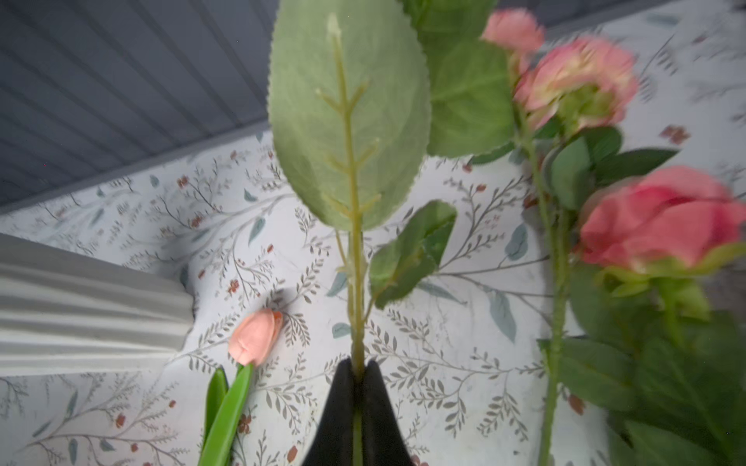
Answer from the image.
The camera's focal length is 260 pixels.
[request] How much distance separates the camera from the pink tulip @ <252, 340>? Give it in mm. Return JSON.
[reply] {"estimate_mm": 208}
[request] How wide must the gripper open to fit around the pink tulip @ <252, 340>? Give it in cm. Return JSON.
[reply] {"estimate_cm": 3.2}
